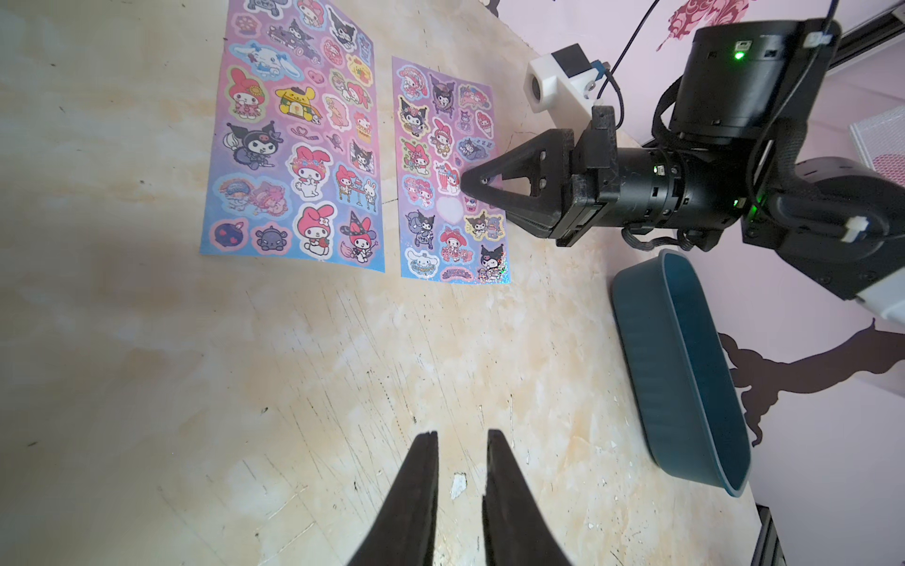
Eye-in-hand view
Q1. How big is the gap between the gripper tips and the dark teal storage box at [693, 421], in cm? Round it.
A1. about 33 centimeters

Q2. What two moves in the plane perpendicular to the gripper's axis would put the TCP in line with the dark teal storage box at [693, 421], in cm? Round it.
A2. 23 centimeters to the right, 17 centimeters down

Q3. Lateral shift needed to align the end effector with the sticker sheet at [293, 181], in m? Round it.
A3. 0.08 meters to the left

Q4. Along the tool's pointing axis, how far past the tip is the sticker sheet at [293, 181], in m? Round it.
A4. about 0.10 meters

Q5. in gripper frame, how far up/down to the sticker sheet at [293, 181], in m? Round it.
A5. 0.05 meters up

